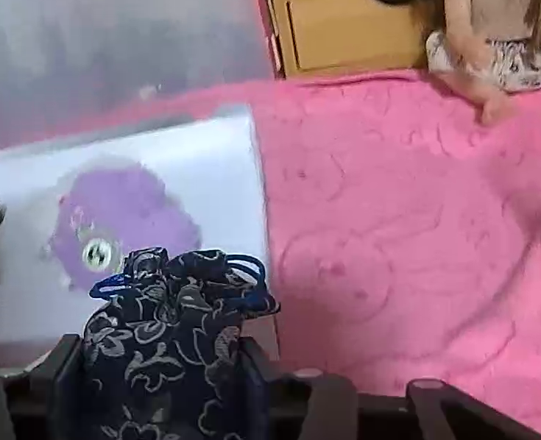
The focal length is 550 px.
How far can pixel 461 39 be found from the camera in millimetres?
399

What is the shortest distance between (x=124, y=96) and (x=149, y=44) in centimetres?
5.5

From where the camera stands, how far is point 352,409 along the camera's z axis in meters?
0.089

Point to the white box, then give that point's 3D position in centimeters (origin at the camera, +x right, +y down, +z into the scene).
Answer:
[238, 161], at (-2.3, -4.2, 39.1)

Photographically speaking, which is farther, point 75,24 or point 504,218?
point 75,24

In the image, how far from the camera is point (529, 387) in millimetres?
207

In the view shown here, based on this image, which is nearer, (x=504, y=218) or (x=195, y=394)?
(x=195, y=394)

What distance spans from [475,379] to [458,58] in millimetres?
287

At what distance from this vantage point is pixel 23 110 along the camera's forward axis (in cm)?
46.9

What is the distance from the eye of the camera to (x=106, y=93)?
1.583 feet

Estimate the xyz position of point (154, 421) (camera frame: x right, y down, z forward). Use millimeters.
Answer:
(-26, 48, 121)

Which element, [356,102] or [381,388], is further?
[356,102]

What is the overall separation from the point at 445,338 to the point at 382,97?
268 mm

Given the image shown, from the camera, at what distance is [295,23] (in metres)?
0.494

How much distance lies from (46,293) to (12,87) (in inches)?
10.17

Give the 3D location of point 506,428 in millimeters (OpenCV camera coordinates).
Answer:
(39, 32, 77)

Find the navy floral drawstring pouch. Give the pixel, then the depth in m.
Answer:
(171, 374), 0.126 m

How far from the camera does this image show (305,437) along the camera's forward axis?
79mm

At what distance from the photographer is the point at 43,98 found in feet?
1.545
